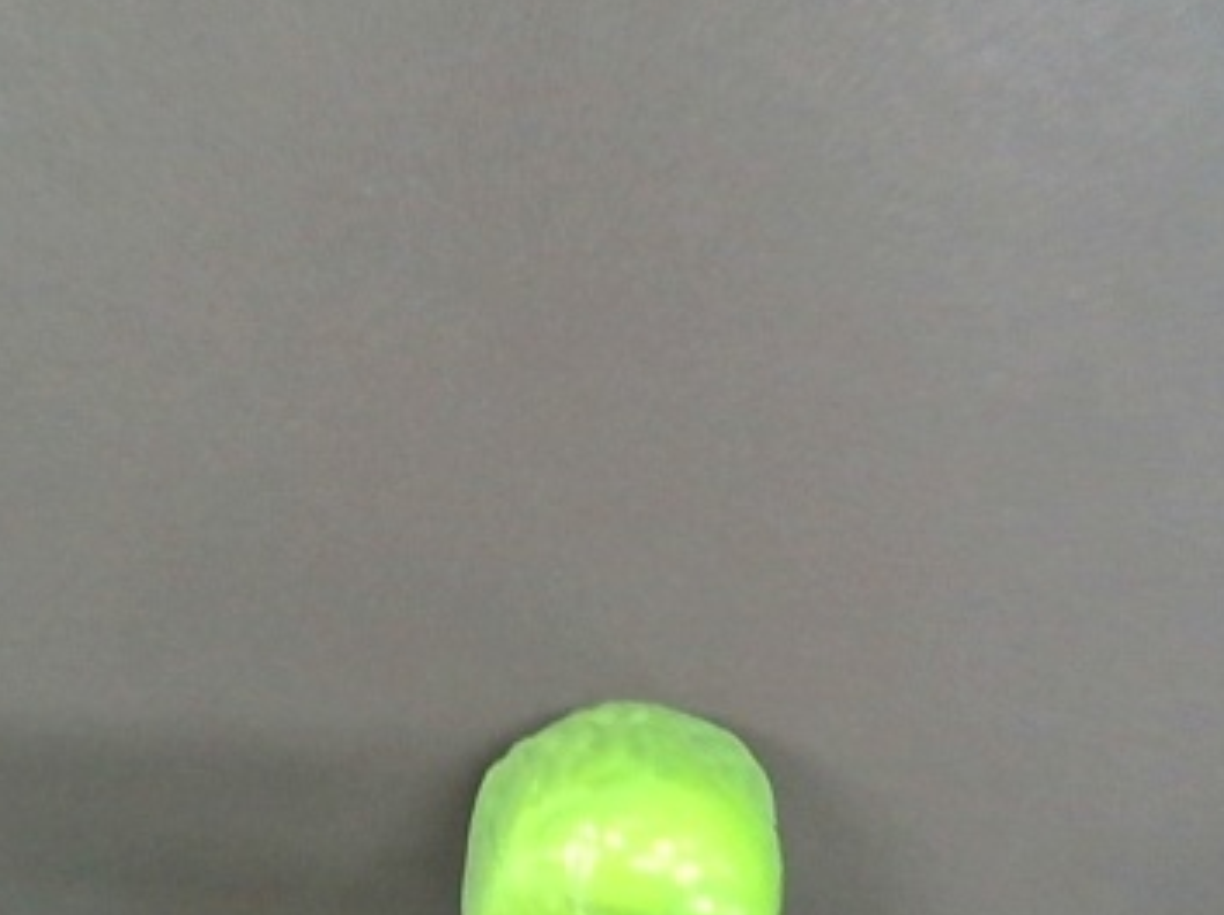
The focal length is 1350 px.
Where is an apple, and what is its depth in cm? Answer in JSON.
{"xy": [622, 892], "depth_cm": 26.1}
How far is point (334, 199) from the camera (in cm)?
31.2
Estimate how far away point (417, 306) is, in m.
0.315
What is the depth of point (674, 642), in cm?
32.3
